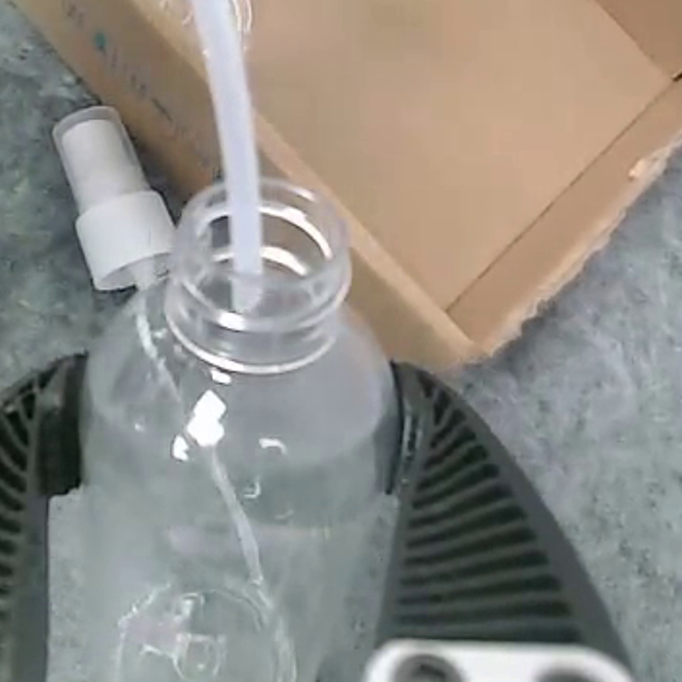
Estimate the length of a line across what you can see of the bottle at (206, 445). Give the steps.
Actual size: about 4.5 cm
Edge pixels: (82, 445), (397, 445)
Size in pixels = 397 - 82 = 315 px
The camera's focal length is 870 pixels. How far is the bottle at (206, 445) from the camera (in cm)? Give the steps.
Distance = focal length * actual size / size in pixels = 870 * 4.5 / 315 = 12.4 cm
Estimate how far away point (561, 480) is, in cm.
23.5
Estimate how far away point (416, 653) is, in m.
0.079
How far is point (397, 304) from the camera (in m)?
0.180
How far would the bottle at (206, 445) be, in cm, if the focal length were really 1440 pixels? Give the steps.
Distance = focal length * actual size / size in pixels = 1440 * 4.5 / 315 = 20.6 cm
